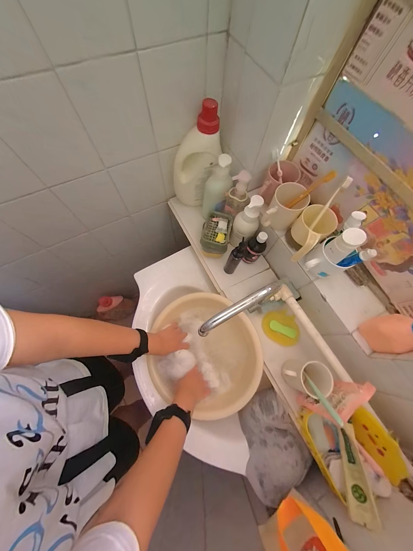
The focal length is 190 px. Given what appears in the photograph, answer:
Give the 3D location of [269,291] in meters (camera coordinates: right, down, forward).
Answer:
(0.106, 0.027, 0.319)

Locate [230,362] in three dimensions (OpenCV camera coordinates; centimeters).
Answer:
(7.3, 26.7, 58.1)

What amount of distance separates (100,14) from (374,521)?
968 mm

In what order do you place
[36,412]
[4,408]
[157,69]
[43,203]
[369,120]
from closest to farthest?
[4,408], [36,412], [369,120], [157,69], [43,203]

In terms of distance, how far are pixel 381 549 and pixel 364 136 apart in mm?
750

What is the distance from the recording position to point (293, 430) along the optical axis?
20.02 inches

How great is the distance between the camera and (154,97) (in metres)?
0.494

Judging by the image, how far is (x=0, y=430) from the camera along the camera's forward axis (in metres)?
0.201

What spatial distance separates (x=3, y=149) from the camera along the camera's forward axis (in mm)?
392

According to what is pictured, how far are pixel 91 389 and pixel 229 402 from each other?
0.344 metres

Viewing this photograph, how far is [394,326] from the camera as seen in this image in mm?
380

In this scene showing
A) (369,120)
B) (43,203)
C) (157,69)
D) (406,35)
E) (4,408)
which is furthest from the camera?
(43,203)

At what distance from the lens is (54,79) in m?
0.339

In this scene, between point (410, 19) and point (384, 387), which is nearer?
point (410, 19)

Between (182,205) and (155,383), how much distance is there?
0.581 metres

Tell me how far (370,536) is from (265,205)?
28.47 inches

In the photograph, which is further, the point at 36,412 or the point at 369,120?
the point at 369,120

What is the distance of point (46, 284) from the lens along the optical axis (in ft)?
2.601

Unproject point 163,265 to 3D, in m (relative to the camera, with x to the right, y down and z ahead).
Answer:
(-0.149, -0.034, 0.651)

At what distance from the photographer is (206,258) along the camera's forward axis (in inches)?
25.79

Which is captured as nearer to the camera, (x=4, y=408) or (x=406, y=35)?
(x=4, y=408)

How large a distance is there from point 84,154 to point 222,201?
38.0 centimetres

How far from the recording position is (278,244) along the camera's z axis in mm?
573
